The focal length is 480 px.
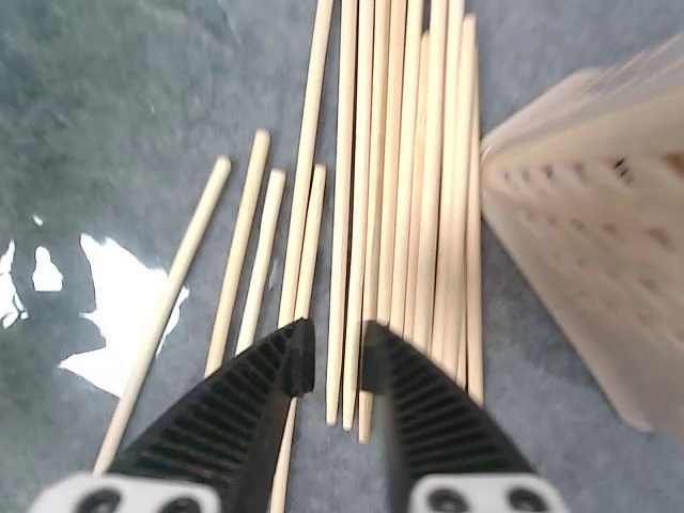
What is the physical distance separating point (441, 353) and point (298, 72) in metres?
0.124

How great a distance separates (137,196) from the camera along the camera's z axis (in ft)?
0.612

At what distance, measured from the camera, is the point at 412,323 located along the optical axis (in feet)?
0.638

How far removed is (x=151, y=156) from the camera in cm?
18.5

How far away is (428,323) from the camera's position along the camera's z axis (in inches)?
7.65

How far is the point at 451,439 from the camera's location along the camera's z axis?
0.292 feet

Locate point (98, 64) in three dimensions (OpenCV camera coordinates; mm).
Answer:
(-95, -72, 181)

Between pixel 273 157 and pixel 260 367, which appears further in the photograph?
pixel 273 157

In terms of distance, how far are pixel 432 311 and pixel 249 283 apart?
7.4 cm

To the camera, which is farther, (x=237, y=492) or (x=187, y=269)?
(x=187, y=269)

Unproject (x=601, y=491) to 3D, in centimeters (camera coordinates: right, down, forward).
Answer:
(10.8, 10.2, 21.0)

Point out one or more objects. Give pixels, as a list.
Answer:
- shiny clear scrap [119, 322]
- basket wall [583, 229]

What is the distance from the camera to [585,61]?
0.620 feet

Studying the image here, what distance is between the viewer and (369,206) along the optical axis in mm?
188

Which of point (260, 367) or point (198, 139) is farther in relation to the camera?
point (198, 139)

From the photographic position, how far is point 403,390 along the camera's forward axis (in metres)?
0.103

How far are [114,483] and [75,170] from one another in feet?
0.485

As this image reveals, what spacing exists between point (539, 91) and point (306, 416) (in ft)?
0.526
